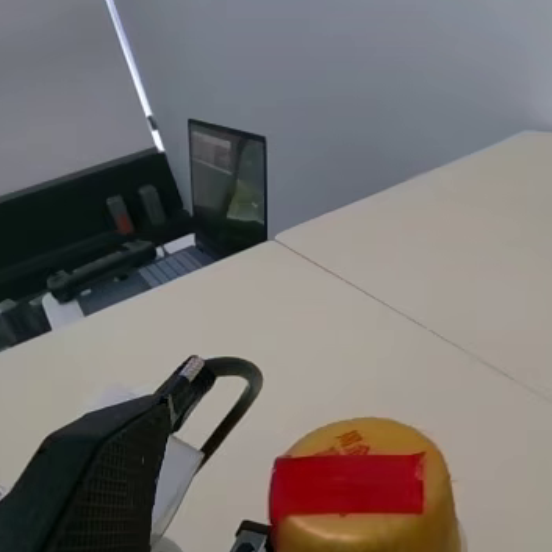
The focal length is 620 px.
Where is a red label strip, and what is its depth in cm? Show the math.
Location: (369, 483)
Endpoints: (271, 492), (423, 485)
Size in the image = sqrt((423 - 271)**2 + (492 - 485)**2) = 152 px
Physical size ~ 2.3 cm
Depth = focal length * physical size / size in the image = 620 * 2.3 / 152 = 9.4 cm
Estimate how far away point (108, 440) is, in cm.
7.6
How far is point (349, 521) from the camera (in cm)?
8.6
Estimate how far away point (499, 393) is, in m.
0.378
